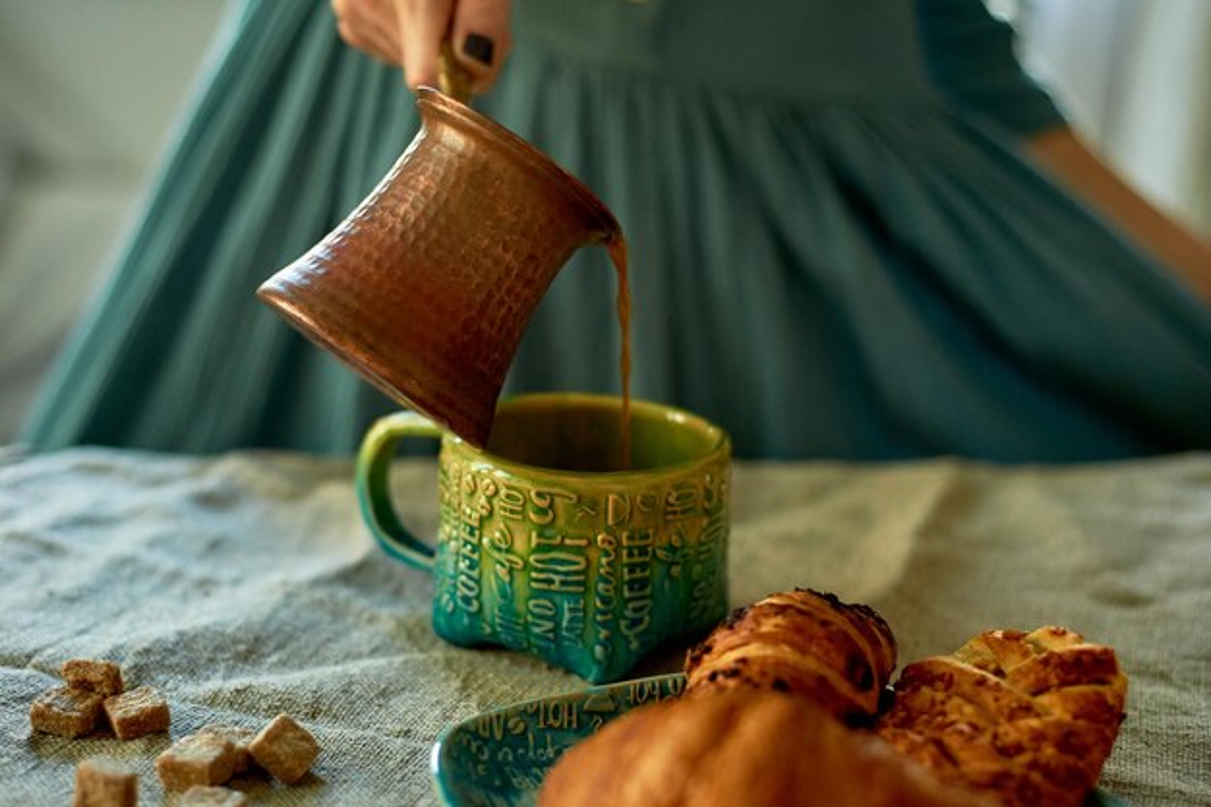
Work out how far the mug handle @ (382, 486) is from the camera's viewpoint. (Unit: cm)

Somewhere near 78.5 cm.

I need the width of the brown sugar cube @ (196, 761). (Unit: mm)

15 mm wide.

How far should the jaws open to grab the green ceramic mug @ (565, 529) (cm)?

About 8.8 cm, judging by the image.

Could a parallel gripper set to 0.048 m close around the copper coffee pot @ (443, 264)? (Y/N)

N.

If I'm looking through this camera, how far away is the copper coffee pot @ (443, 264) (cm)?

Roughly 66.5 cm from the viewpoint.

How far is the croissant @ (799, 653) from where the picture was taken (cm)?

The croissant @ (799, 653) sits about 60.2 cm away.

